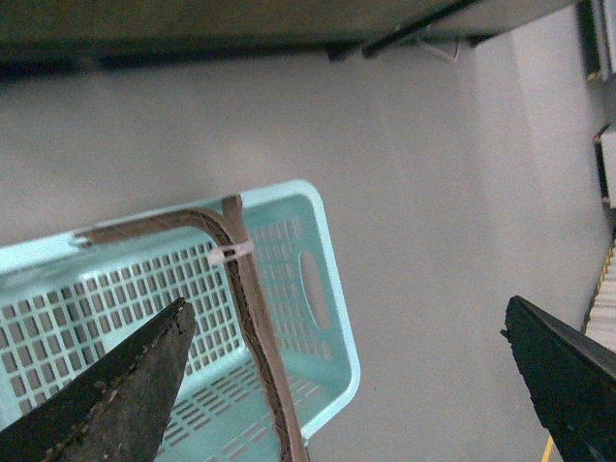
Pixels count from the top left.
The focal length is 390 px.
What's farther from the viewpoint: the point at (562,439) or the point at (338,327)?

The point at (338,327)

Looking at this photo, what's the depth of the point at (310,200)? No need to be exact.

About 502 millimetres

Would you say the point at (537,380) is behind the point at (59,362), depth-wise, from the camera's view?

No

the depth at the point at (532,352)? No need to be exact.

About 88 millimetres

